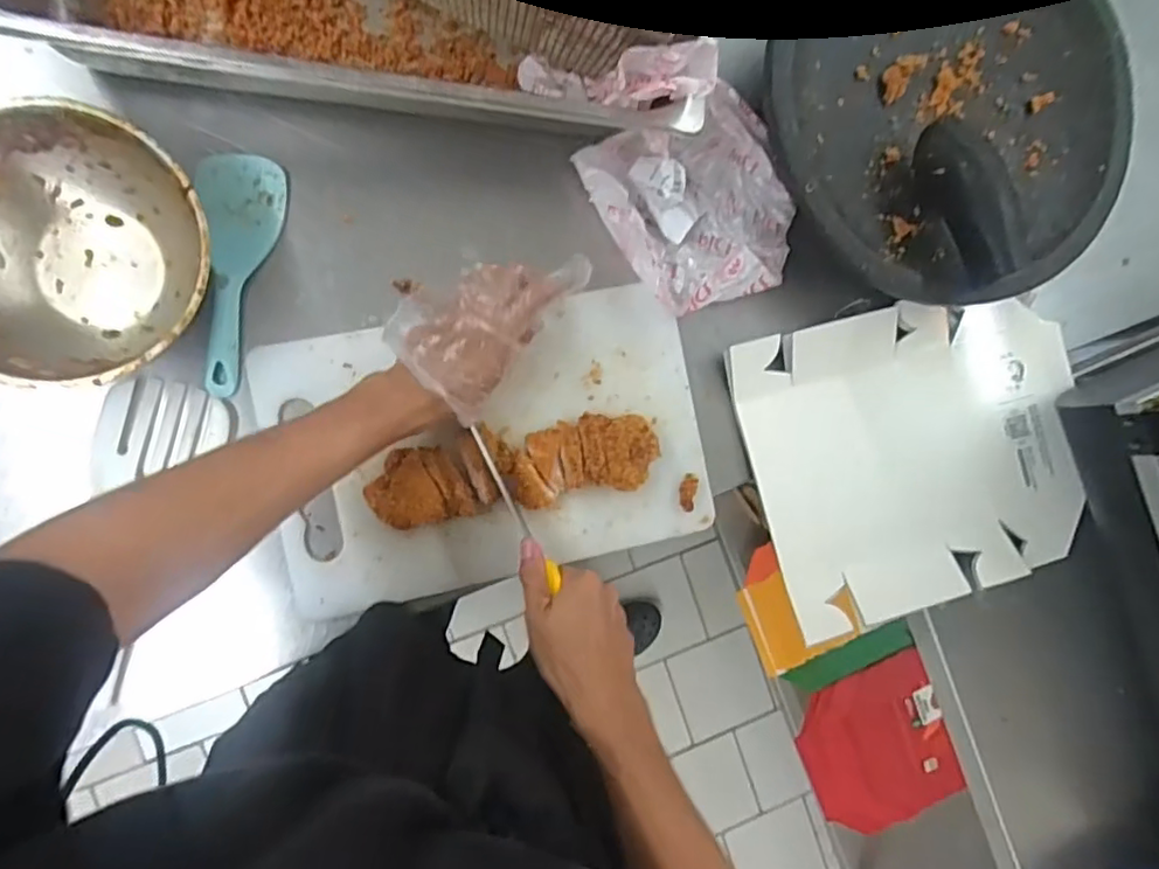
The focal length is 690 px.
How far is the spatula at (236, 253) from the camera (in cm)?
55.8
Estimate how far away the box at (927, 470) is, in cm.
65.4
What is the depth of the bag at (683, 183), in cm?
60.5
